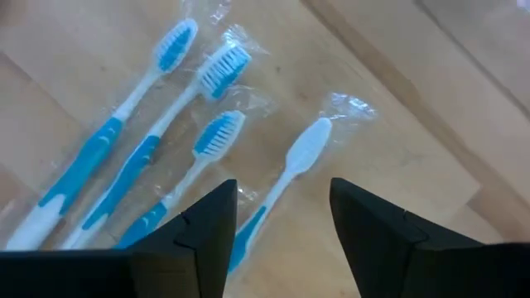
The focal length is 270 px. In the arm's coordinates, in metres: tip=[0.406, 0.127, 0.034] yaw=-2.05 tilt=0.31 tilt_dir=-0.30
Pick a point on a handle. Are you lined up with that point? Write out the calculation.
Handle: pixel (37, 226)
Where the gripper would land: (286, 176)
Error right in the image ≈ -0.137 m
Error up in the image ≈ -0.029 m
Image right, in the arm's axes = (cos(yaw), sin(yaw)) = (cos(-2.05), sin(-2.05)) = (-0.461, -0.887)
Image up, in the arm's axes = (-sin(yaw), cos(yaw)) = (0.887, -0.461)
Move = error right × image right + error up × image up = -0.137 × (-0.461, -0.887) + (-0.029) × (0.887, -0.461) = (0.037, 0.135) m
Goal = tip + move = (0.406, 0.127) + (0.037, 0.135) = (0.443, 0.262) m
Length of the move = √(0.037² + 0.135²) = 0.140 m
Lined up (within 0.02 m)? 0.140 ≥ 0.02, so no
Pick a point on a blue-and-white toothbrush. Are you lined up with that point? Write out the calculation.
Blue-and-white toothbrush: pixel (221, 69)
Where the gripper would land: (286, 176)
Error right in the image ≈ -0.035 m
Error up in the image ≈ 0.056 m
Image right, in the arm's axes = (cos(yaw), sin(yaw)) = (cos(-2.05), sin(-2.05)) = (-0.461, -0.887)
Image up, in the arm's axes = (-sin(yaw), cos(yaw)) = (0.887, -0.461)
Move = error right × image right + error up × image up = -0.035 × (-0.461, -0.887) + 0.056 × (0.887, -0.461) = (0.066, 0.005) m
Goal = tip + move = (0.406, 0.127) + (0.066, 0.005) = (0.472, 0.132) m
Length of the move = √(0.066² + 0.005²) = 0.066 m
Lined up (within 0.02 m)? 0.066 ≥ 0.02, so no
